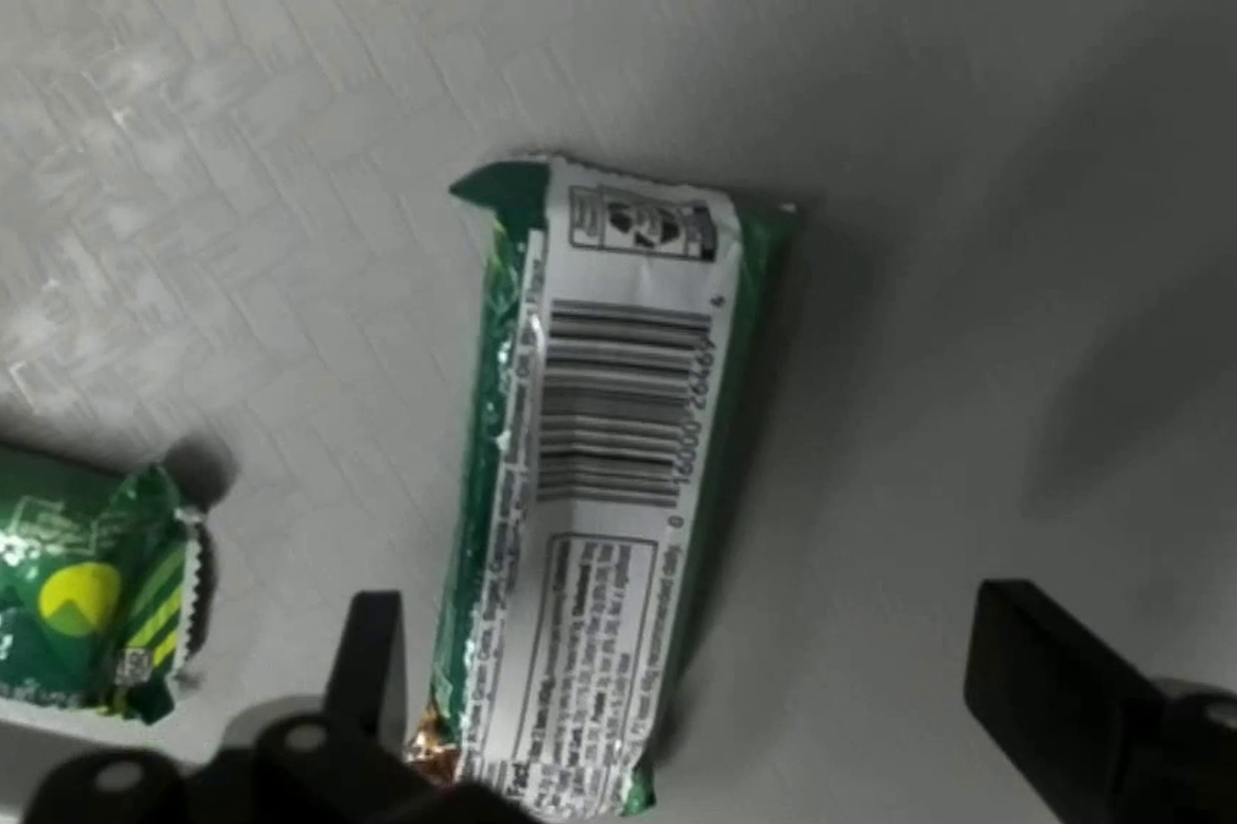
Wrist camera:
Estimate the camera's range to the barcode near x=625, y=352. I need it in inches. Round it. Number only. 6
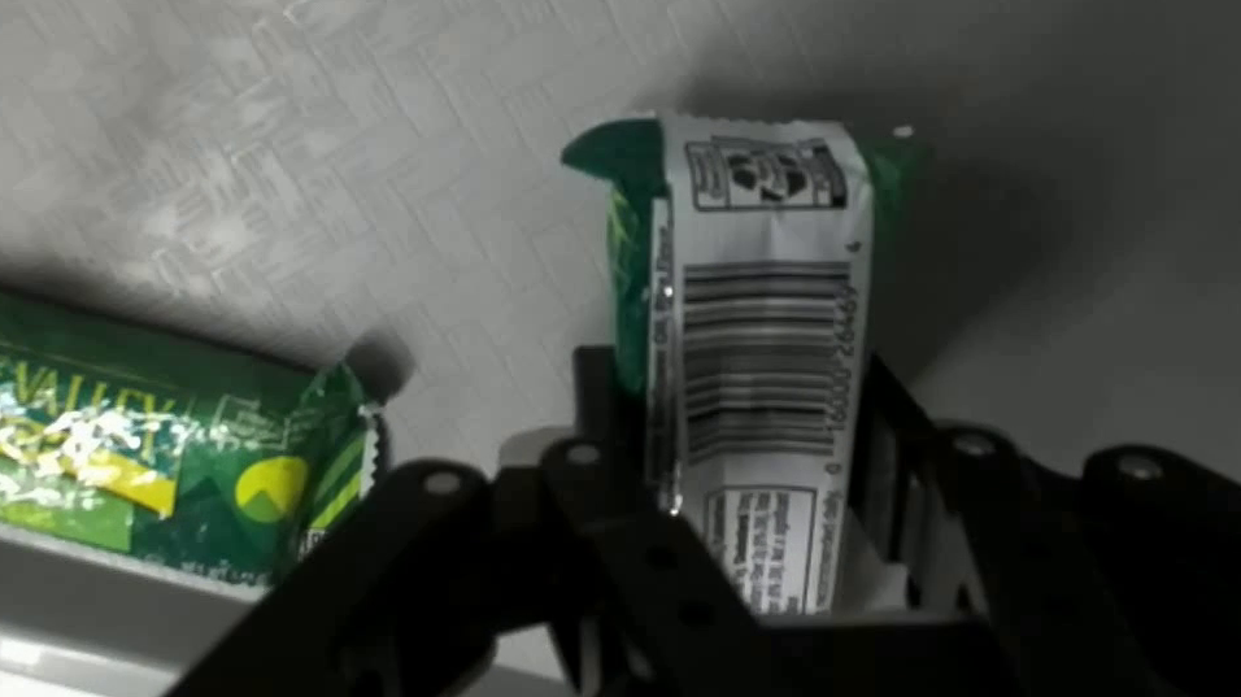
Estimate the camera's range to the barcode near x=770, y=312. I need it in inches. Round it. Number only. 5
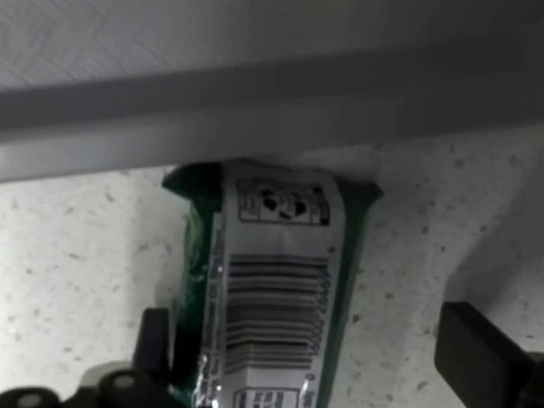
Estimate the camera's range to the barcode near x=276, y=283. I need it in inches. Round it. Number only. 5
